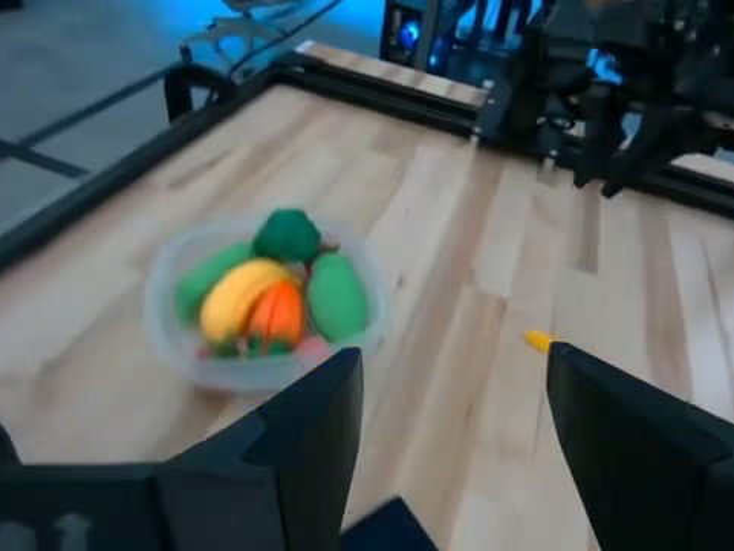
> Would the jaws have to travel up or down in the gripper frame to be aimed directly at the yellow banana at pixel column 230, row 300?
It's down in the gripper's frame.
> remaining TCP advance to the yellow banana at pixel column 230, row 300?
About 249 mm along the axis.
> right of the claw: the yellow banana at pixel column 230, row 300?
no
